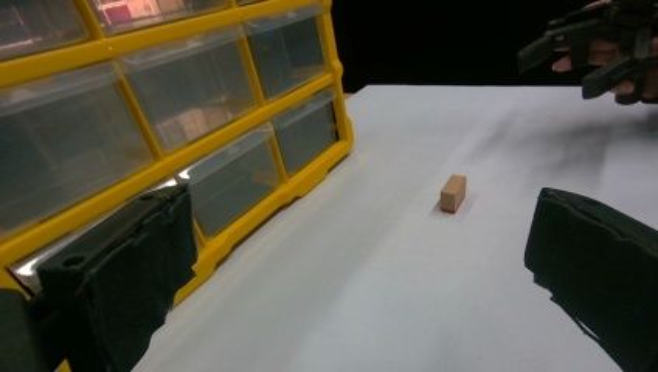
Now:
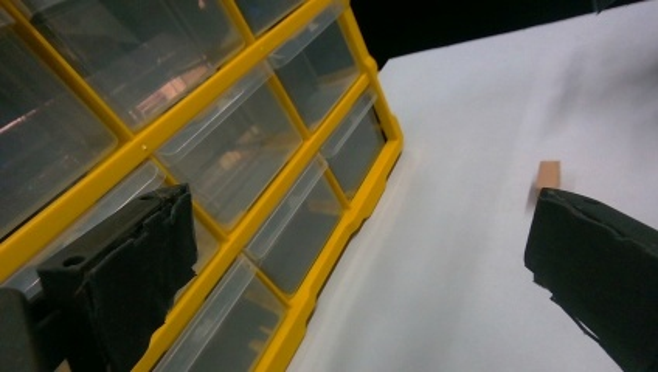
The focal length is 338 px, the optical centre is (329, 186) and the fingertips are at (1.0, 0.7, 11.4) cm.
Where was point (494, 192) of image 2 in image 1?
[411, 195]
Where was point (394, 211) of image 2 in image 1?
[326, 196]
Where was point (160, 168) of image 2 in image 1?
[119, 70]
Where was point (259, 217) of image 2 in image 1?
[197, 152]
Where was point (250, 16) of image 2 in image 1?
out of view
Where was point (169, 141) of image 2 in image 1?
[134, 54]
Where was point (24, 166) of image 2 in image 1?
out of view
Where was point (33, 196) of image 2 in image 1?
out of view
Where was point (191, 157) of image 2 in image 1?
[151, 76]
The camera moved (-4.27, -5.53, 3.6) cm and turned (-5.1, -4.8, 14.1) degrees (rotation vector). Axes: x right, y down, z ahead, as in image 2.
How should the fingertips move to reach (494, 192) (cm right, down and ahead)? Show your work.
Same point in image 1: (411, 195)
Lens distortion: small
Corrected for the turn = (411, 195) rotated by (5.1, 4.8, -14.1) degrees = (438, 141)
Disparity in x = 438 − 494 = -56 px
Pixels from centre = 438 − 329 = 109 px
Depth = (focal length × move right − pixels from centre × move ahead) ÷ disparity = (338 × (-4.27) − 109 × 3.6) ÷ (-56) = (-1443.26 − 392.4) ÷ (-56) = -1835.66 ÷ (-56) = 32.8 cm
Right of the camera ≈ 16.1 cm
Down from the camera ≈ 0.7 cm
From the fingertips = (right, down, depth) − fingertips = (16.1, 0.7, 32.8) − (1.0, 0.7, 11.4) = (15.1, 0.0, 21.4) cm
If I closed now, would that point be between the fingertips? no
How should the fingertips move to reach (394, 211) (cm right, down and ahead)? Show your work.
Same point in image 1: (326, 196)
Lens distortion: small
Corrected for the turn = (326, 196) rotated by (5.1, 4.8, -14.1) degrees = (353, 163)
Disparity in y = 163 − 211 = -48 px
Pixels from centre = 163 − 186 = -23 px
Depth = (focal length × move down − pixels from centre × move ahead) ÷ disparity = (338 × (-5.53) − (-23) × 3.6) ÷ (-48) = (-1869.14 − (-82.8)) ÷ (-48) = -1786.34 ÷ (-48) = 37.2 cm
Right of the camera = (x − centre x) × depth ÷ focal length = (394 − 329) × 37.2 ÷ 338 = 7.2 cm
Down from the camera = (y − centre y) × depth ÷ focal length = (211 − 186) × 37.2 ÷ 338 = 2.8 cm
From the fingertips = (right, down, depth) − fingertips = (7.2, 2.8, 37.2) − (1.0, 0.7, 11.4) = (6.2, 2.1, 25.8) cm
If I closed now, would that point be between the fingertips? no
